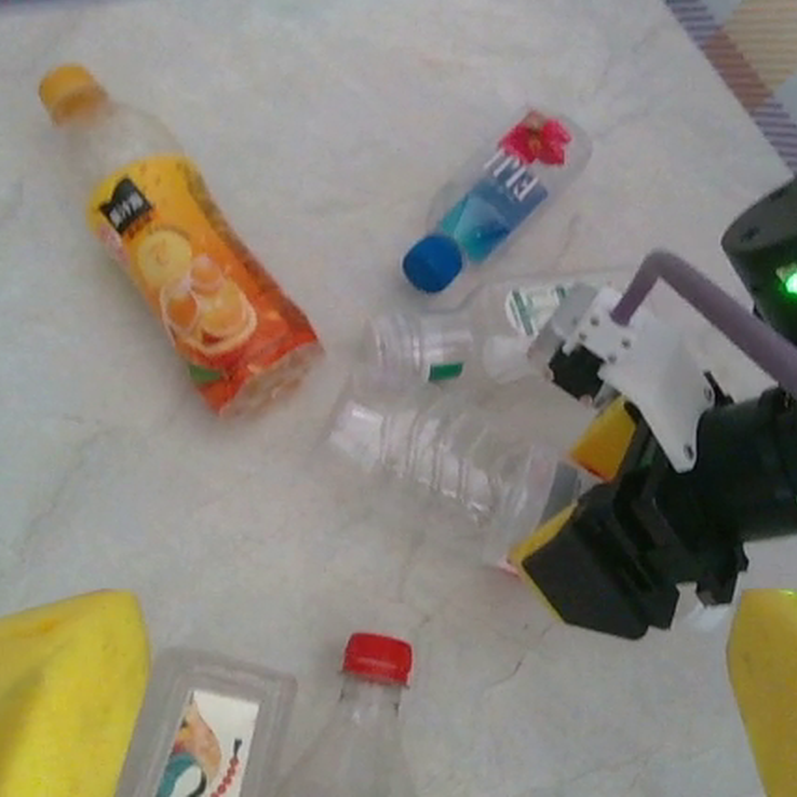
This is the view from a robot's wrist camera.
Which way should a wrist camera swing, right or left, to re-center its view from the orange-capped bottle at (246, 345) to the red cap at (382, 658)?
Answer: Right
If the orange-capped bottle at (246, 345) tows the red cap at (382, 658) behind it, which way is the pair heading in the image, left or right?
Answer: Left
